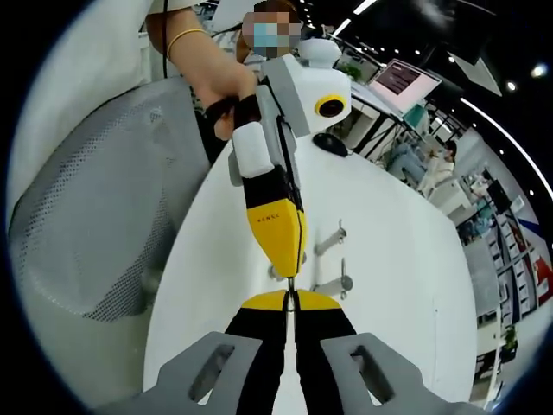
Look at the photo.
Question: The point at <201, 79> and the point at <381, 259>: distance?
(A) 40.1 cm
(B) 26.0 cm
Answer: A

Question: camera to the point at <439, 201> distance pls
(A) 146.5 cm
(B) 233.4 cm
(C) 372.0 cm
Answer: B

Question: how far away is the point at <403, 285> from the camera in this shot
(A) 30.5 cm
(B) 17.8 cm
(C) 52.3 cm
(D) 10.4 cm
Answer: A

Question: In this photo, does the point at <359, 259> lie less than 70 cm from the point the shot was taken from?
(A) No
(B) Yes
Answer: B

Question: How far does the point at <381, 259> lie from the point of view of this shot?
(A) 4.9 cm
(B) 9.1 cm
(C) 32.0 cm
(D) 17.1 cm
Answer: C

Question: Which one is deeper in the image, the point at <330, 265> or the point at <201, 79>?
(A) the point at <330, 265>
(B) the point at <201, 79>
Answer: A

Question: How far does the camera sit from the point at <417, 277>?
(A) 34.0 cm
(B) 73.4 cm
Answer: A

